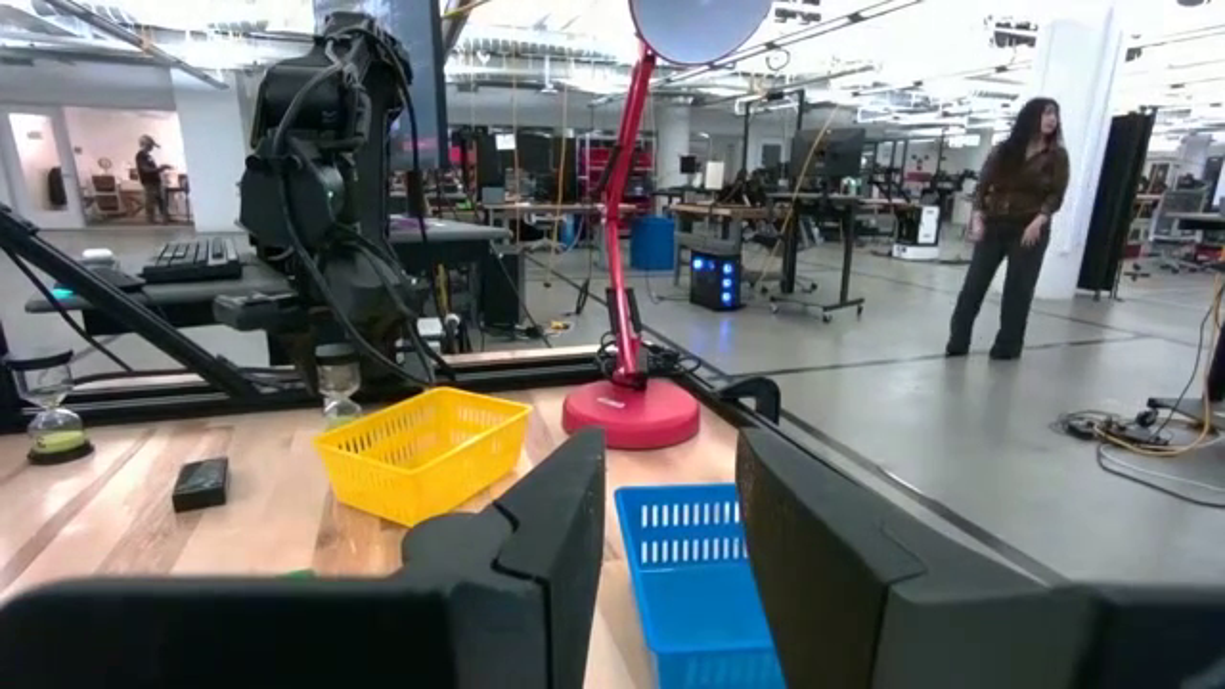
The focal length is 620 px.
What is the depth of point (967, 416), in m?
3.040
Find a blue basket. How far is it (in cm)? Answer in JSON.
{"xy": [682, 533], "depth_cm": 41.9}
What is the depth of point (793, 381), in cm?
350.5
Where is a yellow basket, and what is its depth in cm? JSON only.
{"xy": [445, 423], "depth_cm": 59.7}
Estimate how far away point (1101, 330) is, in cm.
455.5
